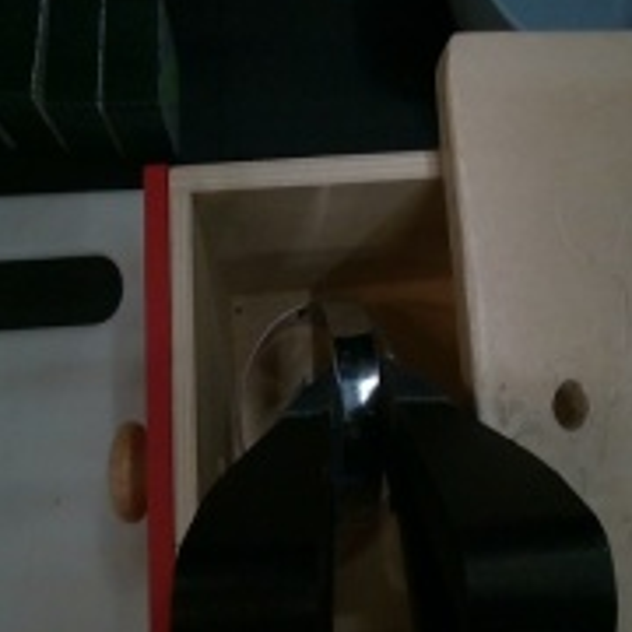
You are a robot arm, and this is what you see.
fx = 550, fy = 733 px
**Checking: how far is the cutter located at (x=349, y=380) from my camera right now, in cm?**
12

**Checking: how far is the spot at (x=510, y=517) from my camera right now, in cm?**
8

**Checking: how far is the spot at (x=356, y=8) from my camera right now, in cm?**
27

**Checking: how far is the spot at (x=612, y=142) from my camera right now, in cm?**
13

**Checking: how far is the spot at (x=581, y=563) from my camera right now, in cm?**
7

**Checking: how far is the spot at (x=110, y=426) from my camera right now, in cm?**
22

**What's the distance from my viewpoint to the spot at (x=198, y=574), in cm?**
7

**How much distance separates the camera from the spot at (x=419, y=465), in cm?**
9

